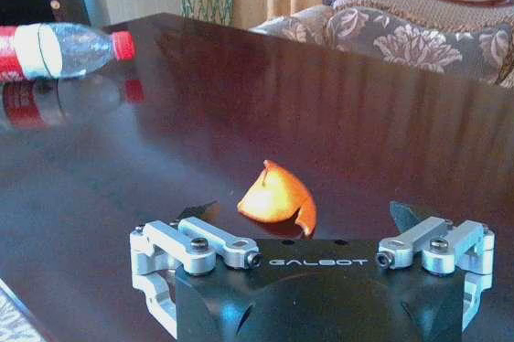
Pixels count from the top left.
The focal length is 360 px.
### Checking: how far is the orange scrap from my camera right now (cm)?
23.4 centimeters.

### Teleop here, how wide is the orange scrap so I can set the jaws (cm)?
5.0 centimeters.

